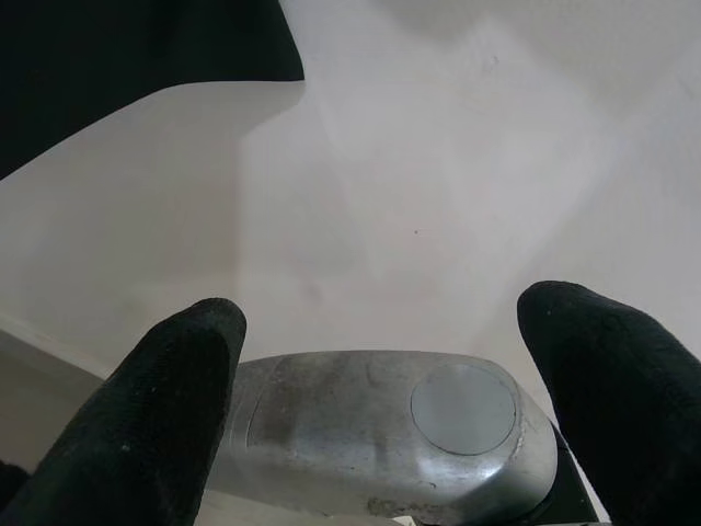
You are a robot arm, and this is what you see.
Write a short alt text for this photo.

Scuffed silvery object between two dark gripper fingers

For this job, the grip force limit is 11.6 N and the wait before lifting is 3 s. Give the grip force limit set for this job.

11.6 N

Work out how far the surface at (501, 72) is from the point at pixel (439, 164).

78 millimeters.

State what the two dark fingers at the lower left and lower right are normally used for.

They are normally used for gripping and holding objects.

Estimate depth: the surface at (486, 69).

288 millimeters.

Which object, the surface at (501, 72) or the surface at (251, 216), has more distance to the camera?

The surface at (251, 216).

For this image, determine the depth of the point at pixel (439, 164).

343 millimeters.

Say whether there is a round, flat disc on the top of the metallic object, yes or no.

Yes, there is a round, flat disc on it.

